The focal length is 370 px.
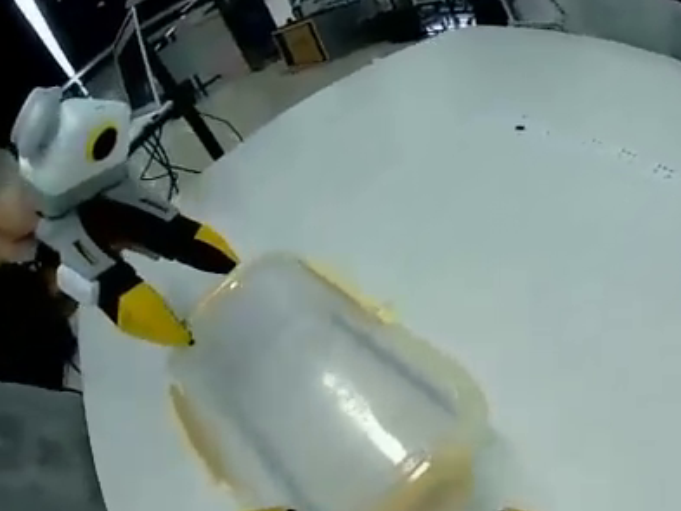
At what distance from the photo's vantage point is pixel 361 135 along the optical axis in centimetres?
48.7

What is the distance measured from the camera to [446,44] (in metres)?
0.770

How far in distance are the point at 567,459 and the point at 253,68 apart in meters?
6.321

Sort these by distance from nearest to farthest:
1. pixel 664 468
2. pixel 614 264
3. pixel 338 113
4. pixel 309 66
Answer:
1. pixel 664 468
2. pixel 614 264
3. pixel 338 113
4. pixel 309 66

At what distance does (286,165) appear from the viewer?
0.509 m

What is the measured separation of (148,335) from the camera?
191 mm

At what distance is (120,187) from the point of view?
0.245m

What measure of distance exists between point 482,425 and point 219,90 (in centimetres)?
651.8

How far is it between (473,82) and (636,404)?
0.530 meters

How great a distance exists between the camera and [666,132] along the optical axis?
0.293 meters

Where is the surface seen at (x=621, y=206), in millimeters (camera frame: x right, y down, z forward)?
(230, -56, 242)

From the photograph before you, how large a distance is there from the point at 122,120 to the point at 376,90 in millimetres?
501

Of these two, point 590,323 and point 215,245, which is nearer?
point 590,323

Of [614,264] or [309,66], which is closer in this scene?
[614,264]

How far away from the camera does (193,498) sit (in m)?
0.210

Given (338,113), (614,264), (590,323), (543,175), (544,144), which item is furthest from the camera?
(338,113)

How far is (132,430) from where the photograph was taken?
28.4 centimetres

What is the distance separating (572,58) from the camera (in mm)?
525

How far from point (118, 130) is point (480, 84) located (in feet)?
1.644

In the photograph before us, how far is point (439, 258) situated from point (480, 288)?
4.5 cm

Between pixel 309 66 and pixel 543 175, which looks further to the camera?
pixel 309 66

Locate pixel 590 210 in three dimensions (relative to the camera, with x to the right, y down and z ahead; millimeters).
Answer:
(201, -49, 251)

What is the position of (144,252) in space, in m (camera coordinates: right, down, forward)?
(-0.156, -0.011, 0.263)
